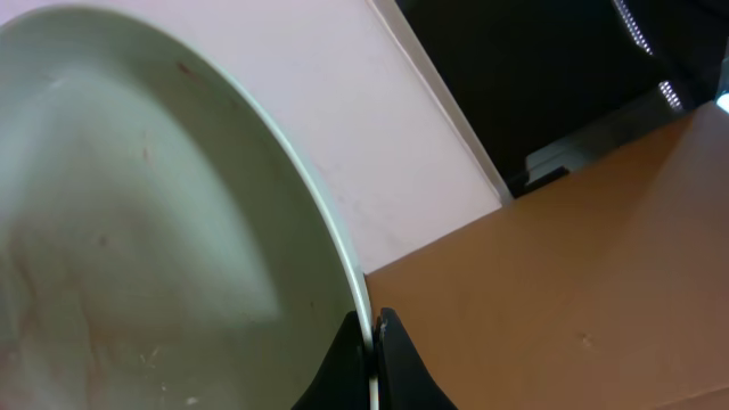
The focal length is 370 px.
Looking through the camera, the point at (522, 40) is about 536 mm away.
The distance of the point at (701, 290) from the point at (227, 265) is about 694 mm.
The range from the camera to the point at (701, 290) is 540 mm.
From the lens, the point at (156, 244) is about 133 mm away.
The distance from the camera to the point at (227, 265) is 127 mm.
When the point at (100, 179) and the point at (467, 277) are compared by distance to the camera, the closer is the point at (100, 179).
